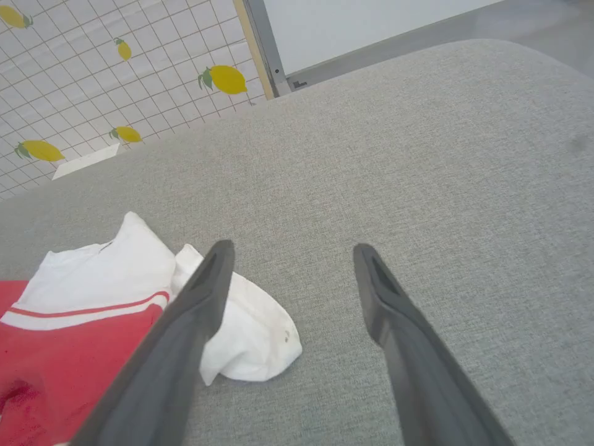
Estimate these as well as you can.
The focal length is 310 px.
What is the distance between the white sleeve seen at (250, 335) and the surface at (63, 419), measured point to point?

Around 4.0 inches.

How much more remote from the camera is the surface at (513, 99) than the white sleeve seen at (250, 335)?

Roughly 4.1 inches.

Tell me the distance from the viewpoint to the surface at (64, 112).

Roughly 30.9 inches from the viewpoint.

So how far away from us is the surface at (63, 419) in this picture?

About 5.7 inches.

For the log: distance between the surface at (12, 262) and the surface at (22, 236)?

About 1.6 inches.

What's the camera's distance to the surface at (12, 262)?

Maybe 11.6 inches.

